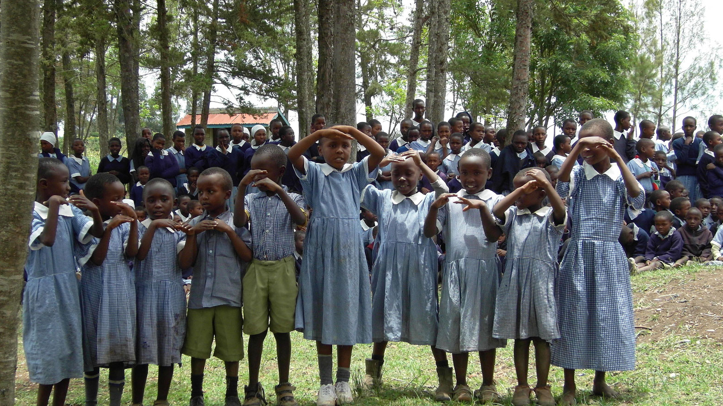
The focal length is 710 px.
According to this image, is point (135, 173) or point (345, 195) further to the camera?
point (135, 173)

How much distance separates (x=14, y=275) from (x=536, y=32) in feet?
84.7

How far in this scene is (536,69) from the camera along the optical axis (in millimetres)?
27676

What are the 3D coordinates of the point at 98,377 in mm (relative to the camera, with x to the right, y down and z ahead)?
(-1723, 1143, 4541)

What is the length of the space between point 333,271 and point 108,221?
153 cm

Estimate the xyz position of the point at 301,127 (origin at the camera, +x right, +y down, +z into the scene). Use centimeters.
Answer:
(-147, -182, 1719)

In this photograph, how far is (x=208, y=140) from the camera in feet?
138

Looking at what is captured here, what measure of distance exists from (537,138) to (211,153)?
17.7 feet

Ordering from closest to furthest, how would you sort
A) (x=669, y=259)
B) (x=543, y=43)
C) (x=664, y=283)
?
(x=664, y=283), (x=669, y=259), (x=543, y=43)

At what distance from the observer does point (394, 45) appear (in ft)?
97.6

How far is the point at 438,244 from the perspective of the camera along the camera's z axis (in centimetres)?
878

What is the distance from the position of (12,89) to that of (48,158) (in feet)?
4.00

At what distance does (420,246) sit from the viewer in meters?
5.12

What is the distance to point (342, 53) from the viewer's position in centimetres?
871

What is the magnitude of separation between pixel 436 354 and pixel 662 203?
612 centimetres

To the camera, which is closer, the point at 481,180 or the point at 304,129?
the point at 481,180

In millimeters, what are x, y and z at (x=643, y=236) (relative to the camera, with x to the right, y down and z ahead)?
(3755, 456, 9747)

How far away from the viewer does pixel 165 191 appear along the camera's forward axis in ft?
15.3

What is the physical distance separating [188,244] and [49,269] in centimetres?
86

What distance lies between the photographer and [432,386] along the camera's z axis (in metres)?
5.49

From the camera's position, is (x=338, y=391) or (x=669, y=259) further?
(x=669, y=259)

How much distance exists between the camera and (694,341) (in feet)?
20.5

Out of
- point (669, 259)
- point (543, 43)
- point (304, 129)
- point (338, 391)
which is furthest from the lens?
point (543, 43)
